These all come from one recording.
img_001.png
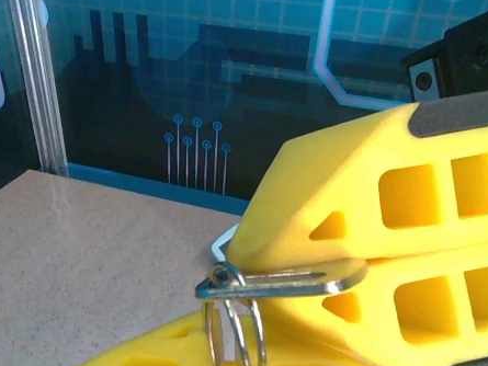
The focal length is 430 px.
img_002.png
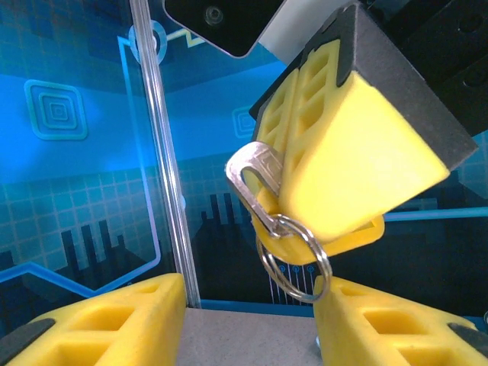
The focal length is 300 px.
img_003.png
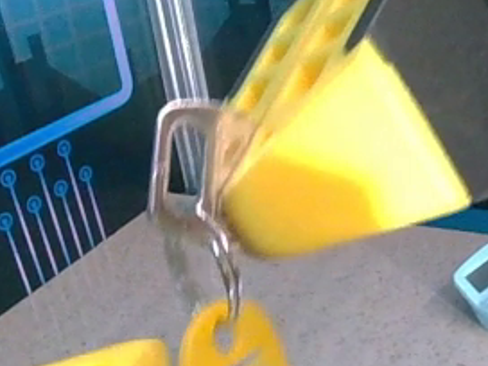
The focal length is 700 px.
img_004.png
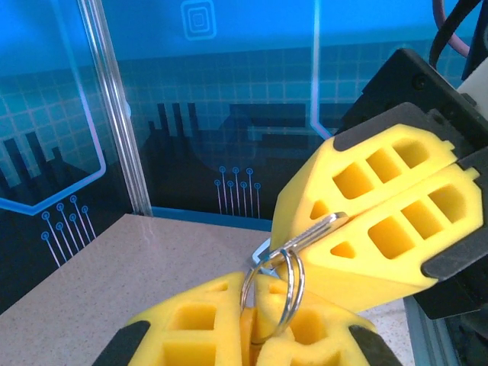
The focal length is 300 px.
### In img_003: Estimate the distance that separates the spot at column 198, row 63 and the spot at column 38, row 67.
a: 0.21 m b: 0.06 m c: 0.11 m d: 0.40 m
a

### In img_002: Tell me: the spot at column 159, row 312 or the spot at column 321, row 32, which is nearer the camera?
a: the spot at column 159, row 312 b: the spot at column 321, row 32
a

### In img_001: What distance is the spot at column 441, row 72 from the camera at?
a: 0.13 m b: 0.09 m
a

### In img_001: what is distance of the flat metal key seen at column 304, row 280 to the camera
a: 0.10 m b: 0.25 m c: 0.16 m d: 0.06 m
d

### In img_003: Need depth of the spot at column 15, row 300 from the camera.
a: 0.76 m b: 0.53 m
a

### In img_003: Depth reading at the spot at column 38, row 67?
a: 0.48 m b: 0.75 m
b

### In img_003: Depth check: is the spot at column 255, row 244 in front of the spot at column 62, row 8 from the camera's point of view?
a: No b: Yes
b

